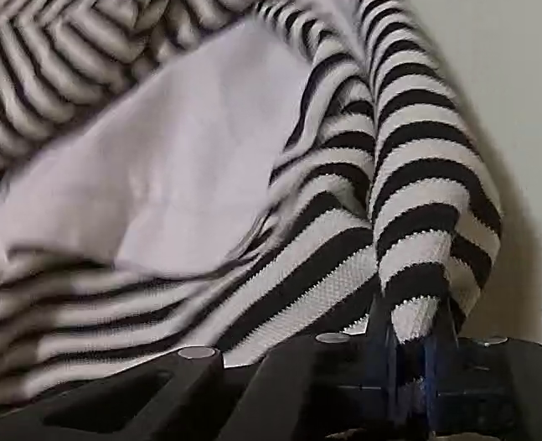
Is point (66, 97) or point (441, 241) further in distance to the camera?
point (66, 97)

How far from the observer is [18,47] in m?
0.318

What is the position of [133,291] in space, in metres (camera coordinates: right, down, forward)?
(-0.058, 0.029, 0.257)

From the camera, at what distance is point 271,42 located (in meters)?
0.282

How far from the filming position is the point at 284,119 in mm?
261

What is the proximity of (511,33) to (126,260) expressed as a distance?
189 millimetres

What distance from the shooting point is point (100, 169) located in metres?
0.272

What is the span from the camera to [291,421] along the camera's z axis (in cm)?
7.5

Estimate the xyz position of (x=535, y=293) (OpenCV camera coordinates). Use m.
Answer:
(0.085, 0.025, 0.190)

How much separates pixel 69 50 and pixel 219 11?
0.080m

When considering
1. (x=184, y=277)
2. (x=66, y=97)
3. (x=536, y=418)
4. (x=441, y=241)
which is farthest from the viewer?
(x=66, y=97)

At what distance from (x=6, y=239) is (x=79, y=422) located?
0.206m

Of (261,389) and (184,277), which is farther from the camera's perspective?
(184,277)

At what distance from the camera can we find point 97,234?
0.869 feet

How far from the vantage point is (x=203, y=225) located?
25.7cm

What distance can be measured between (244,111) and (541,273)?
14.5cm

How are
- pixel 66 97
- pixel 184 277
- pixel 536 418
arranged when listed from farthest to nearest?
1. pixel 66 97
2. pixel 184 277
3. pixel 536 418

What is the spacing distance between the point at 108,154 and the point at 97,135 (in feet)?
0.040

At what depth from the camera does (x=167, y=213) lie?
0.881ft

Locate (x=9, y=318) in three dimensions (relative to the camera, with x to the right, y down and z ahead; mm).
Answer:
(-115, 43, 255)

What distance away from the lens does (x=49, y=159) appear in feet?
0.975

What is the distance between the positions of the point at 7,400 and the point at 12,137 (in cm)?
13.5

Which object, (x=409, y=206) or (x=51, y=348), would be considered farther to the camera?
(x=51, y=348)
